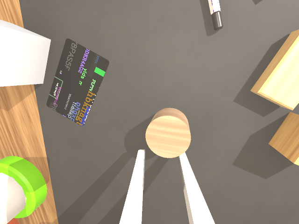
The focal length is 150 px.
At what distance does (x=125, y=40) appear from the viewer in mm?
157

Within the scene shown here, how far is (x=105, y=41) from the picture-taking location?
6.32 inches

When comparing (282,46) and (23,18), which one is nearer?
(282,46)

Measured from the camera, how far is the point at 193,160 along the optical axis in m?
0.17

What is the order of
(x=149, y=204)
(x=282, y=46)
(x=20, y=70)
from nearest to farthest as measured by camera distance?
(x=282, y=46), (x=20, y=70), (x=149, y=204)

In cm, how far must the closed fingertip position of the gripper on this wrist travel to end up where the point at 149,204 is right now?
8.9

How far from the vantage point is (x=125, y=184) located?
0.653 feet

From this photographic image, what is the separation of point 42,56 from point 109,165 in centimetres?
14.7

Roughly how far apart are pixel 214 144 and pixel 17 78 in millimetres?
212

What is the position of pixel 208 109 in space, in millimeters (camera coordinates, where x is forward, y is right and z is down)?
(158, 60, -2)

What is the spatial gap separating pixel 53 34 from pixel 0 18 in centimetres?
7.1

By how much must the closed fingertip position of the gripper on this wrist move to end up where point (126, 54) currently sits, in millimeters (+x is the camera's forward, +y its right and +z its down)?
(1, -35, -101)

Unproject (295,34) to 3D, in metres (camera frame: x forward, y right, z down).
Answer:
(0.123, 0.116, -0.062)

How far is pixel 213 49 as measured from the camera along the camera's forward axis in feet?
0.47

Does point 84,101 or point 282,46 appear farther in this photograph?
point 84,101

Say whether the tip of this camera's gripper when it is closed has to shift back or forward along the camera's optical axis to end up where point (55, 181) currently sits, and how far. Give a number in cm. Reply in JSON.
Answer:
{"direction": "forward", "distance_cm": 6.1}

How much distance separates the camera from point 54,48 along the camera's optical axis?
6.81 inches

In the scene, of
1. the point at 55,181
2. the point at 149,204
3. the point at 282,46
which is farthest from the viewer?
the point at 55,181

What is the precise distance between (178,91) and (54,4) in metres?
0.16

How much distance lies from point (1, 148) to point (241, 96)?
1.056 ft

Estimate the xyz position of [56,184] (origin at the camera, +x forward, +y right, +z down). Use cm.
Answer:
(22.1, -13.3, 10.4)

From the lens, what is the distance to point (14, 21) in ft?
0.58

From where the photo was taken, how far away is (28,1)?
0.543ft

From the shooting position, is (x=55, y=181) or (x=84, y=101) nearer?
(x=84, y=101)

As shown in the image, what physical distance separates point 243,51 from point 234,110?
5.6cm

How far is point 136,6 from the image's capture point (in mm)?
148

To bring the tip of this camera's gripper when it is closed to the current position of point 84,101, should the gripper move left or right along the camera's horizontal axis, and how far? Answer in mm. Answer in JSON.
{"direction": "left", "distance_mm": 88}
